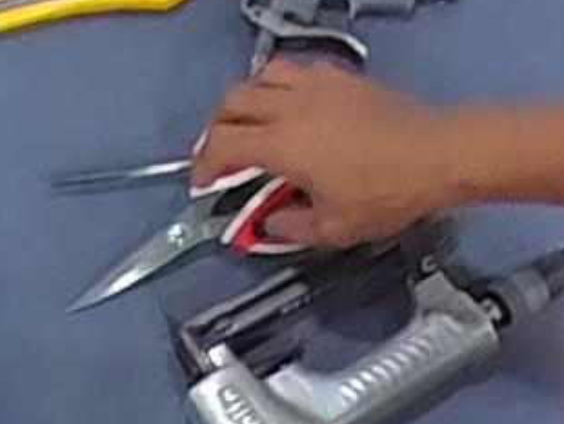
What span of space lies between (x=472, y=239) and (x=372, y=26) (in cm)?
14.5

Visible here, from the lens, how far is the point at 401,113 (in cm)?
60.7

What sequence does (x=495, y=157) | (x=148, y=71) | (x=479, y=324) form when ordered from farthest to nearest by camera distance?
1. (x=148, y=71)
2. (x=479, y=324)
3. (x=495, y=157)

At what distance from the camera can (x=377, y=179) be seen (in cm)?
58.6

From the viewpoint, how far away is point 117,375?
655 mm

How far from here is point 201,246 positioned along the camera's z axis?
26.36 inches

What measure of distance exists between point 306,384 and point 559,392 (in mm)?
160

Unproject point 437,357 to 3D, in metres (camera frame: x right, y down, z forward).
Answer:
(0.085, 0.080, 0.651)

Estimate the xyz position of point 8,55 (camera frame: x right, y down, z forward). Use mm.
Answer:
(-170, -97, 727)

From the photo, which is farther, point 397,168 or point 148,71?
point 148,71

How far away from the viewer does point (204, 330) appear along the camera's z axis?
64.1cm

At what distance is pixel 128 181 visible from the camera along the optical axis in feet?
2.273

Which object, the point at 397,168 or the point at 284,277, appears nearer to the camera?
the point at 397,168

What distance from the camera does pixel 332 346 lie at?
2.202ft

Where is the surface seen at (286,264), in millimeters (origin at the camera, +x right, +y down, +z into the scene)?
(2, 30, 666)

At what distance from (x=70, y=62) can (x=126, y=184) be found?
0.090 m

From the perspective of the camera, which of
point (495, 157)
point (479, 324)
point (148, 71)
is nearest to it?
point (495, 157)

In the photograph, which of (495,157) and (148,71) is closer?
(495,157)

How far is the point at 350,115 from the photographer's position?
61.0 centimetres

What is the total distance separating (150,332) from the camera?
0.663 m

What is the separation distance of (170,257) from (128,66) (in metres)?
0.129

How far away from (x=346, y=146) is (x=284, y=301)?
0.109m

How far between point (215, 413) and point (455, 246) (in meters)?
0.196
